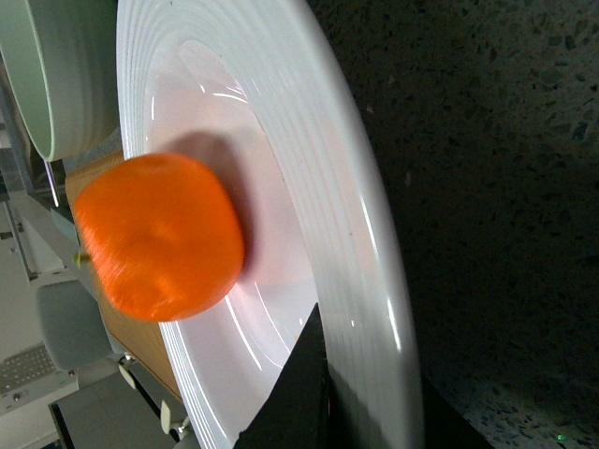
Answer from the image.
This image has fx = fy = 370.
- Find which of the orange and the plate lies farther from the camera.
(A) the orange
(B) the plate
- A
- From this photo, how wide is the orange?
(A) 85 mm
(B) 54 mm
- B
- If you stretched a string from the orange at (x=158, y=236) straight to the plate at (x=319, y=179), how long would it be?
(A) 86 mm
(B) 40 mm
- A
